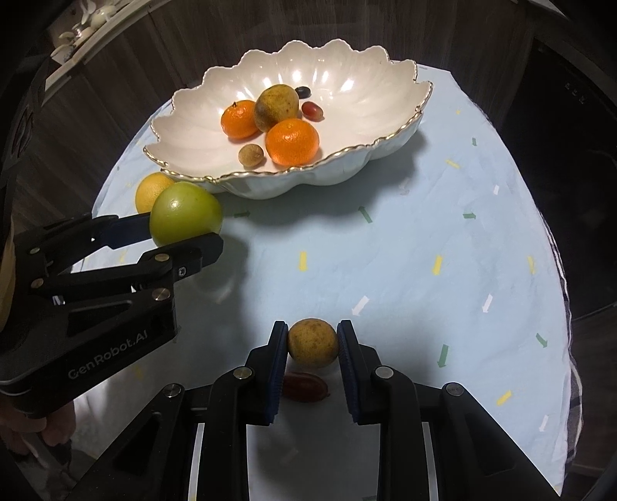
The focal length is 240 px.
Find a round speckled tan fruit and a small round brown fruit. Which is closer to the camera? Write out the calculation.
Round speckled tan fruit: pixel (311, 340), depth ≈ 10.4 cm
Small round brown fruit: pixel (251, 153), depth ≈ 18.9 cm
Comparison: 10.4 < 18.9
Closer to the camera: round speckled tan fruit
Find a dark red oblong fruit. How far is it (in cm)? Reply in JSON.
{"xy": [311, 110], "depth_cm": 21.3}
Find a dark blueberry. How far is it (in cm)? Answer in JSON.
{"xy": [303, 91], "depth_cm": 23.9}
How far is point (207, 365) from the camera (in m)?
0.145
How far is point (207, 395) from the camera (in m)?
0.067
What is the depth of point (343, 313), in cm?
15.0
